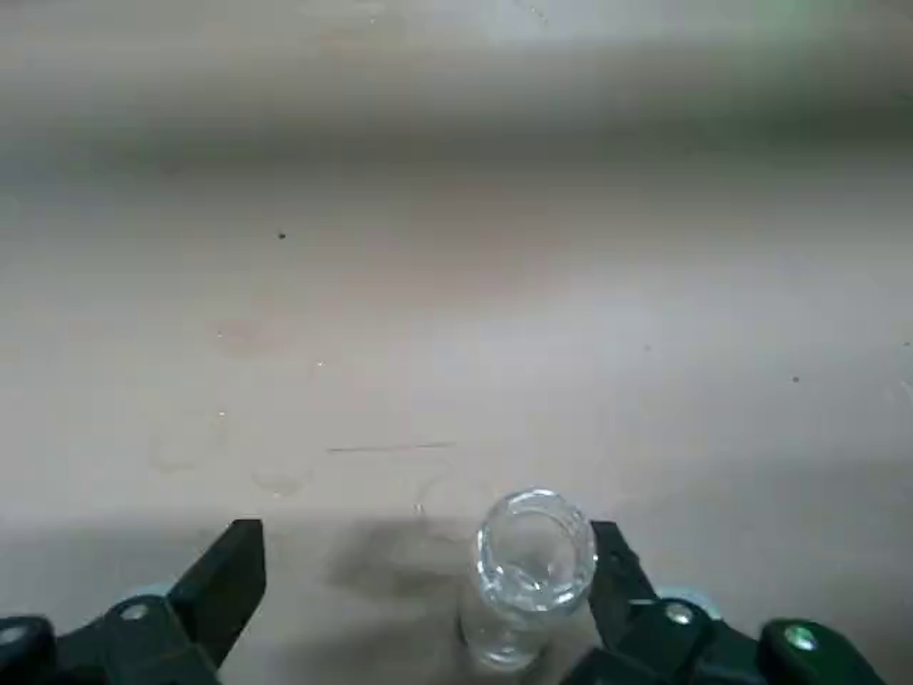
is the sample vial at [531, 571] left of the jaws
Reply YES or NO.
NO
